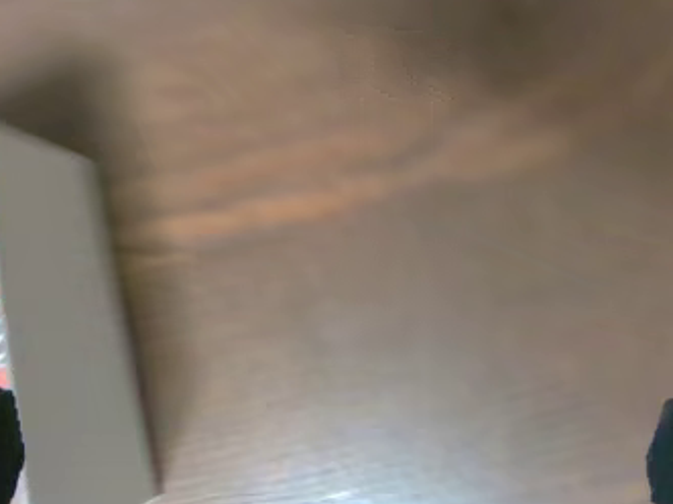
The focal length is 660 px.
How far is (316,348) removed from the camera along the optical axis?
1.097 feet

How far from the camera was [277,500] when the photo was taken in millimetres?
332

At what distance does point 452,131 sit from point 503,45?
5.1 cm

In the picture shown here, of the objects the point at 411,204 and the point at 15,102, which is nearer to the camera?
the point at 411,204

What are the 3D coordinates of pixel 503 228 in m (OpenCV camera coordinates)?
(0.081, -0.012, 0.320)

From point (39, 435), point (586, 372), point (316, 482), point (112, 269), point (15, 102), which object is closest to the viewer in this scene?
point (39, 435)

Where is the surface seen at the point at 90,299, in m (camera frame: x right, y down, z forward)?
(-0.124, 0.024, 0.333)

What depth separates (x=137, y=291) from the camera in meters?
0.358

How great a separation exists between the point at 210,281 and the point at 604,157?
0.679 feet

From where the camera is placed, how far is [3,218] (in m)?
0.281

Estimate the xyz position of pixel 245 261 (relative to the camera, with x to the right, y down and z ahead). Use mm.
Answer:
(-48, 4, 347)

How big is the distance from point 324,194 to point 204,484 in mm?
159

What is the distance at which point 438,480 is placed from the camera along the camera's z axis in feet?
1.040

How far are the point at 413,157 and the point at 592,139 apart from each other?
0.086 m

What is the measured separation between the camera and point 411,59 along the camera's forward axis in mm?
338

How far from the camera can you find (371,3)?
13.58 inches

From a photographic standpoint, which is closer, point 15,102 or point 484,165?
point 484,165

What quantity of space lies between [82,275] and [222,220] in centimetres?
7.6

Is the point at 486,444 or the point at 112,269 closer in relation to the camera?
the point at 486,444

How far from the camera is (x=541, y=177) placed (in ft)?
1.046

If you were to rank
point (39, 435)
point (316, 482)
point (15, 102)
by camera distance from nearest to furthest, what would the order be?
point (39, 435) < point (316, 482) < point (15, 102)

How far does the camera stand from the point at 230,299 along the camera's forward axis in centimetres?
34.7
